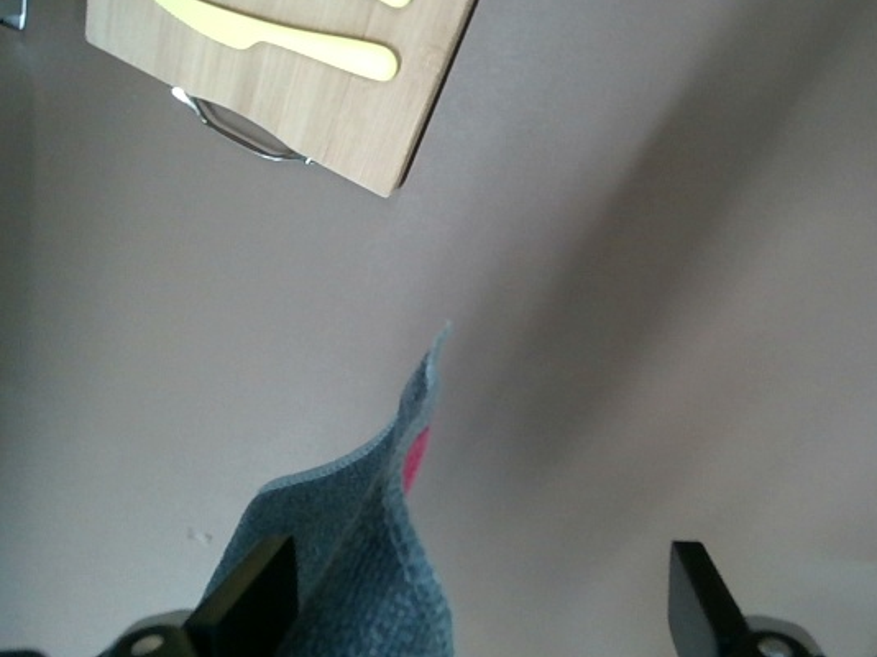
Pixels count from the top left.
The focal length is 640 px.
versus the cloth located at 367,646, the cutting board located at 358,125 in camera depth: farther
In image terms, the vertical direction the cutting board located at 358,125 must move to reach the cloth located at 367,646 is down.
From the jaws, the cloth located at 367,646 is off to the left as seen in the photo.
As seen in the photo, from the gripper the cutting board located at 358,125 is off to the left.
